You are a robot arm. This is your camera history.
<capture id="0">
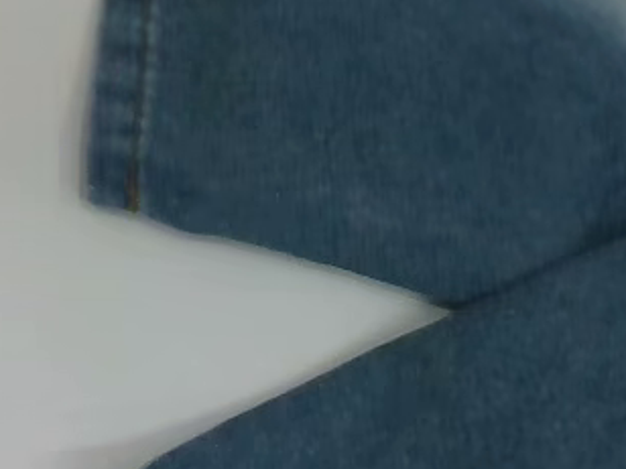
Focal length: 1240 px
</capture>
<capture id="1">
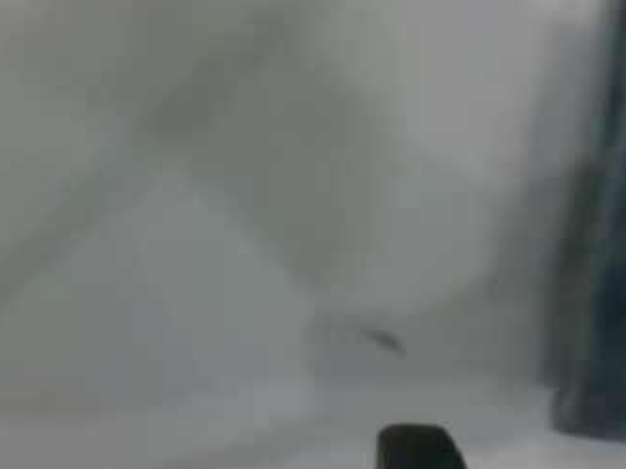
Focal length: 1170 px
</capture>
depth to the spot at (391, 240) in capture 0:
377 millimeters
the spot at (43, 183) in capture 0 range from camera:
357 millimeters
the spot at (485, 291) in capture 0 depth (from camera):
379 millimeters
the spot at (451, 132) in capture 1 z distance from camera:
134 millimeters
